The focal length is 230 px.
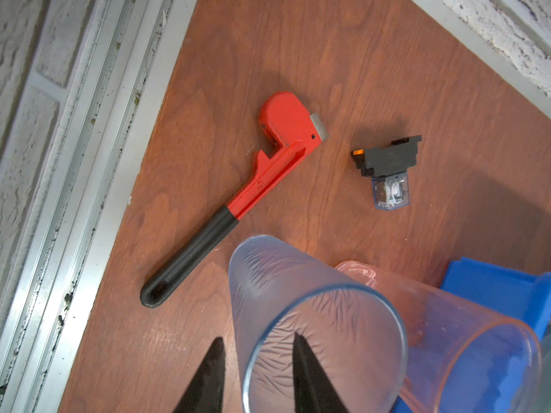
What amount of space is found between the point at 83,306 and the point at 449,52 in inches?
18.54

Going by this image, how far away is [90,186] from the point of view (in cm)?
20.7

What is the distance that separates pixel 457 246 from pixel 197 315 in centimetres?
33.9

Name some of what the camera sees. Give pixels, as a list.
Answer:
- bluish tumbler [293, 286]

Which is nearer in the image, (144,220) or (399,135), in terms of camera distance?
(144,220)

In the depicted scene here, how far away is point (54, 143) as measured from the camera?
199 millimetres

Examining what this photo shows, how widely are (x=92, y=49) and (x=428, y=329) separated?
340 millimetres

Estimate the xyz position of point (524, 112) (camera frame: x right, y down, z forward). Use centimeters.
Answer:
(33.4, -11.7, 34.0)

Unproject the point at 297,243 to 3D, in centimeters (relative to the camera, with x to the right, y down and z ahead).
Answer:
(2.3, 3.8, 25.2)

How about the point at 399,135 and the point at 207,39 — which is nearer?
the point at 207,39

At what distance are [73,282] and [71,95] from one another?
0.163m

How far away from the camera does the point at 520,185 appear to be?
0.350 metres

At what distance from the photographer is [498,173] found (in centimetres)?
33.5

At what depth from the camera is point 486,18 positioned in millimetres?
304

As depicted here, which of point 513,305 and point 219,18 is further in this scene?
point 513,305

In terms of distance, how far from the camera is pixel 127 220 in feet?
0.659

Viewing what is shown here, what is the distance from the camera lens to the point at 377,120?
26.9cm

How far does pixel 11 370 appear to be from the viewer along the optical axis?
20.1 cm
